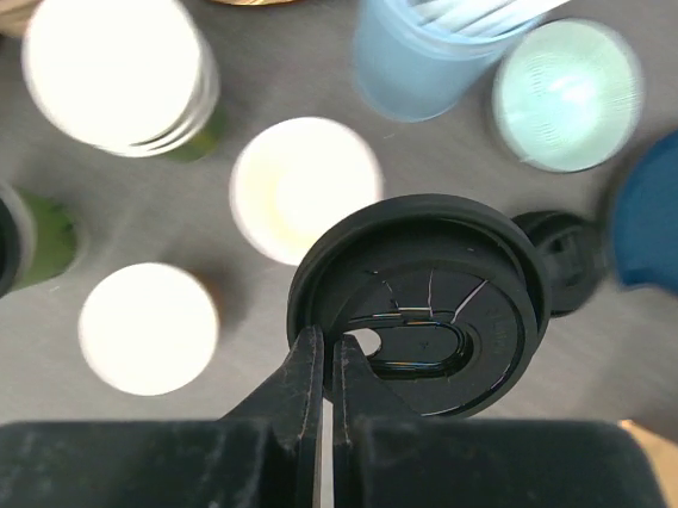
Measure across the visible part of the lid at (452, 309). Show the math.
Physical size ≈ 7.6 cm
Edges: (322, 238), (533, 353)
Size in the image = √((533 − 322)² + (353 − 238)²) = 240 px
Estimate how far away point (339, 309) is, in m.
0.136
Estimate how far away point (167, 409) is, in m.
0.411
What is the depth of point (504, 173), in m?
0.410
